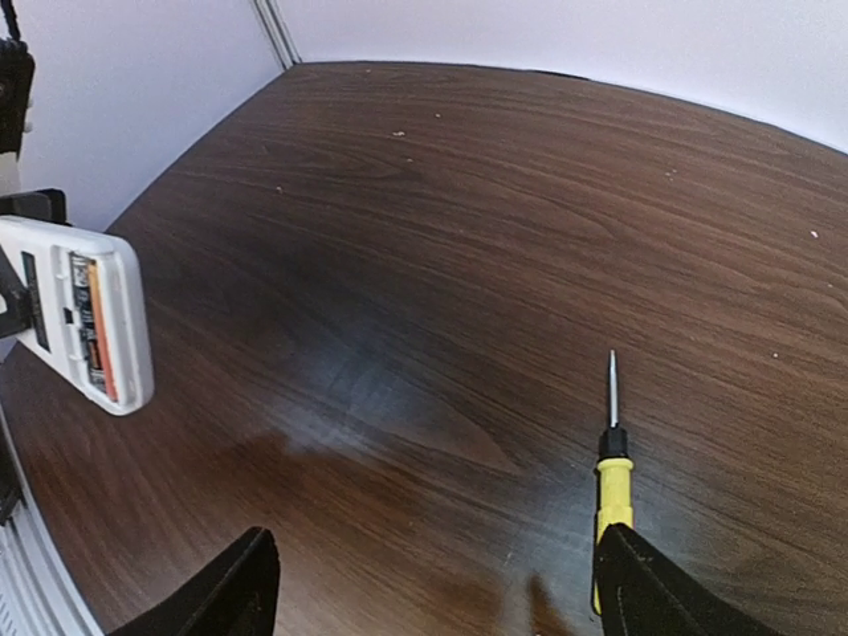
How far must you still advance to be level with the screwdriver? 99 millimetres or so.
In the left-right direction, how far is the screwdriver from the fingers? Approximately 92 millimetres right.
